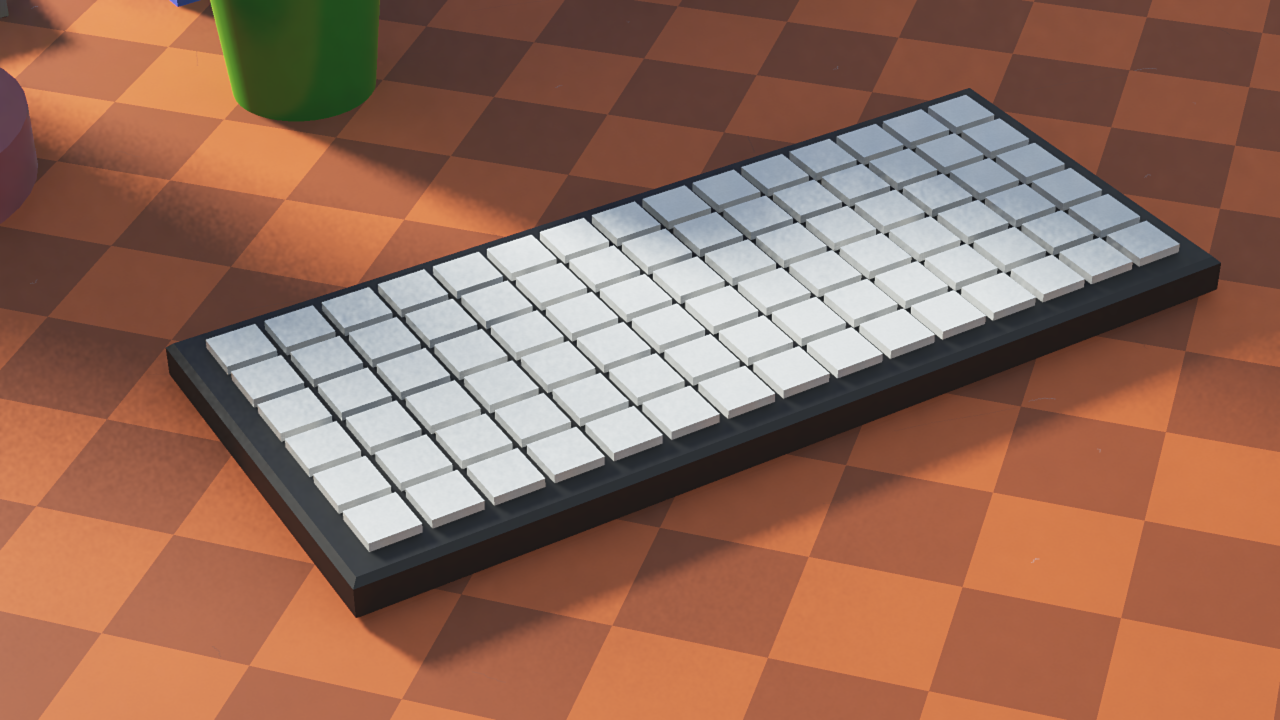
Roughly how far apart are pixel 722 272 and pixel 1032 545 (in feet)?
0.465

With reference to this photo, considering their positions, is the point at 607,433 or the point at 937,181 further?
the point at 937,181

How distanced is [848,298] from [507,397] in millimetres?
113

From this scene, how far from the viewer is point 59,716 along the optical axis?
64.1 centimetres

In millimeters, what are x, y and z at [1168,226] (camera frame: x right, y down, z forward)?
(169, -43, 801)

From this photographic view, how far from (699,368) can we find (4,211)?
0.254 metres

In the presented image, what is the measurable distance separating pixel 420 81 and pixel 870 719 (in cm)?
36.0

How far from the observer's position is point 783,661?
0.657 m

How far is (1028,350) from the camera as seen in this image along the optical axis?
0.760m

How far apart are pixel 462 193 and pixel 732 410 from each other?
6.70 inches

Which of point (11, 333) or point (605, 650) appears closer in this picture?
point (605, 650)

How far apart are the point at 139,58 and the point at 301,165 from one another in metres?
0.103

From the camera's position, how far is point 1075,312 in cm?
76.4

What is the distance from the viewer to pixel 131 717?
0.641 metres

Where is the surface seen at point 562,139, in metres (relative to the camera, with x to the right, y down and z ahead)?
(-0.027, -0.077, 0.876)

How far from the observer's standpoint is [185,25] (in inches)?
37.24

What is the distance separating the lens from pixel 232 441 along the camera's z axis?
72.1 cm

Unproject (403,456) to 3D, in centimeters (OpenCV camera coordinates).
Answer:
(-6.6, 2.7, 70.1)

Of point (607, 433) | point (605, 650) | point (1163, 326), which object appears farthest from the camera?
point (1163, 326)

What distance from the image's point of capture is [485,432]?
2.329 ft

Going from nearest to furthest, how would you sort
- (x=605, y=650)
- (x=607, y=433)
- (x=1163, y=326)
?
1. (x=605, y=650)
2. (x=607, y=433)
3. (x=1163, y=326)

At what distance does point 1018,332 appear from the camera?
0.755 m
